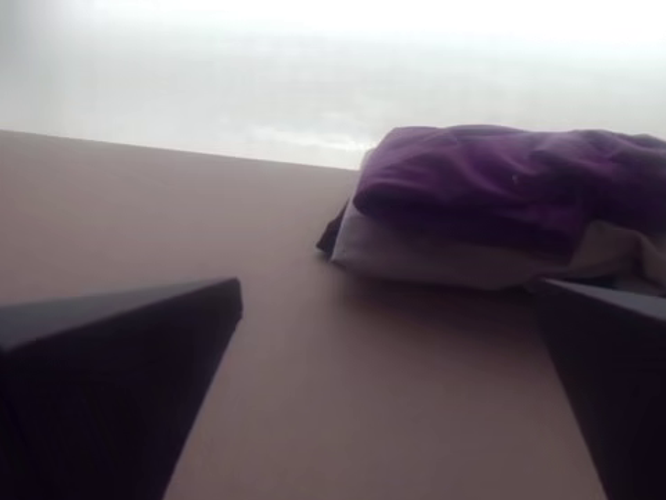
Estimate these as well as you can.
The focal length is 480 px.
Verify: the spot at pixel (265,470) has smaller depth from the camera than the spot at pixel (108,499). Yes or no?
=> No.
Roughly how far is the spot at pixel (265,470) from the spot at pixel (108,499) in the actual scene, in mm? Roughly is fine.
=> 173 mm.
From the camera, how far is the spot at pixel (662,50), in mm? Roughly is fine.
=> 515 mm.
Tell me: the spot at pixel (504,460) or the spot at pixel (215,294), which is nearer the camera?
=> The spot at pixel (215,294).
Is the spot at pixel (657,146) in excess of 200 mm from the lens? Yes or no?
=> Yes.
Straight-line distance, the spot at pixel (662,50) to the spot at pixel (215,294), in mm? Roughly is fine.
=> 707 mm.
